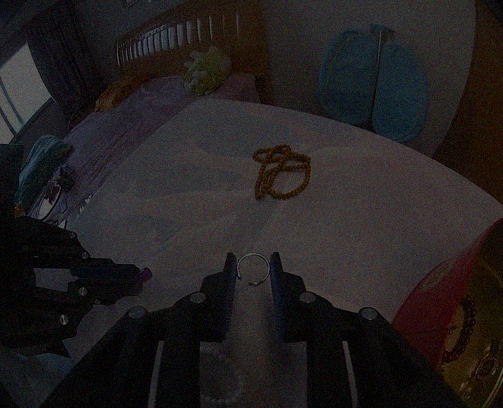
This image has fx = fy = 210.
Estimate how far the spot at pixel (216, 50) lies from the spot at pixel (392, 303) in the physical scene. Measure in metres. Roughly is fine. About 1.20 m
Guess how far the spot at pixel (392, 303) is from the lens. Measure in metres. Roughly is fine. About 0.13 m
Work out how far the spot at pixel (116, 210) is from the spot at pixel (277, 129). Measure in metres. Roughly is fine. About 0.26 m
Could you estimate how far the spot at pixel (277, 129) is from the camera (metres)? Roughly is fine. About 0.28 m
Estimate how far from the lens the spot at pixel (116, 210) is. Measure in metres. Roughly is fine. About 0.24 m
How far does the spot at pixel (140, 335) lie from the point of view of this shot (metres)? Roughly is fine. About 0.05 m
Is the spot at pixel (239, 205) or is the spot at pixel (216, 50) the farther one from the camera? The spot at pixel (216, 50)
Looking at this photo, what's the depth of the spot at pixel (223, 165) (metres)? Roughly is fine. About 0.25 m
